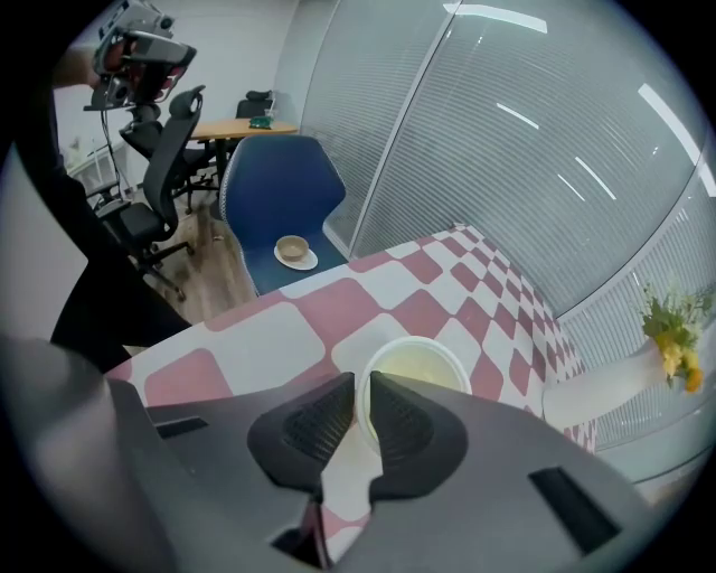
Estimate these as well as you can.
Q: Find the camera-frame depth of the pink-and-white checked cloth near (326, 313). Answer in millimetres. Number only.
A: 192
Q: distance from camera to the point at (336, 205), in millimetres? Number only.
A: 729
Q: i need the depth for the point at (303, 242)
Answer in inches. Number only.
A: 26.6
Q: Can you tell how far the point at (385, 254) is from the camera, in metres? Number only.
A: 0.293
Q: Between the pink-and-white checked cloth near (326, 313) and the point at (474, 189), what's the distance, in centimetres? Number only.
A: 81.0
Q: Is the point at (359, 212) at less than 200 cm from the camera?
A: yes
